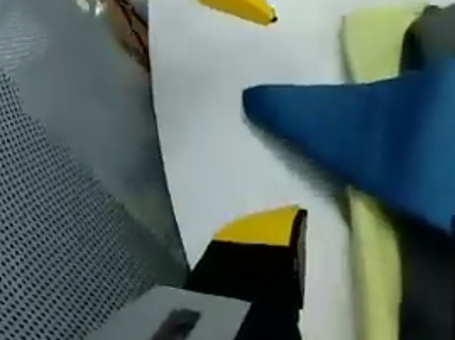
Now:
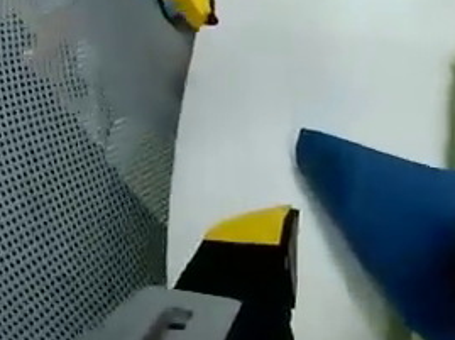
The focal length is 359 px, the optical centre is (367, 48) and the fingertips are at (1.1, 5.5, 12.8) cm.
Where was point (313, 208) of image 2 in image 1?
[263, 139]
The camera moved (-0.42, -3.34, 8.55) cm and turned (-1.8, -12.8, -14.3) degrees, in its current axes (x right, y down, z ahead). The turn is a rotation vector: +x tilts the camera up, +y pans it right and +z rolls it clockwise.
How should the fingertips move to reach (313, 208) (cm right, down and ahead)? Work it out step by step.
Same point in image 1: (263, 139)
Lens distortion: too large to triangulate
Depth by eye ≈ 16.0 cm
Right of the camera ≈ -2.6 cm
Down from the camera ≈ 7.8 cm
From the fingertips = (right, down, depth) − fingertips = (-2.6, 7.8, 16.0) − (1.1, 5.5, 12.8) = (-3.7, 2.3, 3.2) cm
If I closed now, would that point be between the fingertips? no
